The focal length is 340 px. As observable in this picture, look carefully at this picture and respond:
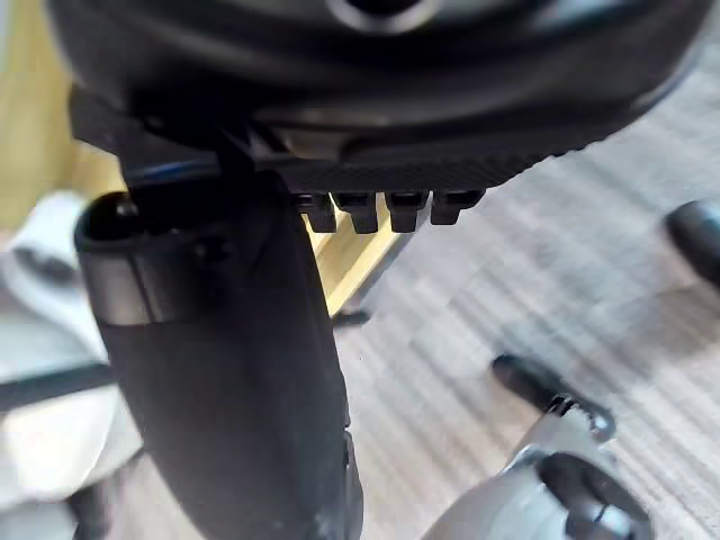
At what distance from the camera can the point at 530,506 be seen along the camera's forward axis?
8.76 inches

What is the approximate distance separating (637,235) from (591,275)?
82mm

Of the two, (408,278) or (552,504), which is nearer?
(552,504)

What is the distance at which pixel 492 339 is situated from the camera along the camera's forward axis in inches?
23.98

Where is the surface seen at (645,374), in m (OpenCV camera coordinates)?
(0.410, 0.146, 0.500)

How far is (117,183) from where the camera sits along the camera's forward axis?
1.185 feet

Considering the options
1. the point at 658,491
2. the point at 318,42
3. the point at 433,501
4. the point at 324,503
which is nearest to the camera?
the point at 318,42

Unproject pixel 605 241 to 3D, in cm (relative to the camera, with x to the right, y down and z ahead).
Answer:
(36.5, -5.2, 52.1)

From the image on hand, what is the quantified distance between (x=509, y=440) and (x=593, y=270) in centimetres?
32.3

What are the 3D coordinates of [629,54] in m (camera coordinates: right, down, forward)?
(0.035, -0.029, 0.044)

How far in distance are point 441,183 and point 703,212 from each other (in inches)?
23.43

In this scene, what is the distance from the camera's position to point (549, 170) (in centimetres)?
55.6

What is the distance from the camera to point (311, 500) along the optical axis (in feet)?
0.22

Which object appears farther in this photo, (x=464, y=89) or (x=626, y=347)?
(x=626, y=347)

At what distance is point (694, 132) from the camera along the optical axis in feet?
1.51

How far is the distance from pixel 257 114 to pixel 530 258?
602 millimetres

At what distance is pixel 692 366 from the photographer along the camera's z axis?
1.548 feet

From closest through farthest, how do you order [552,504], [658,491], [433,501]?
[552,504] → [658,491] → [433,501]

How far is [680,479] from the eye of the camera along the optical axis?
1.572 ft

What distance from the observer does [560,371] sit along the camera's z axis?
21.87 inches

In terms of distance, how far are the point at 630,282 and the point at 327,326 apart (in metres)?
0.59
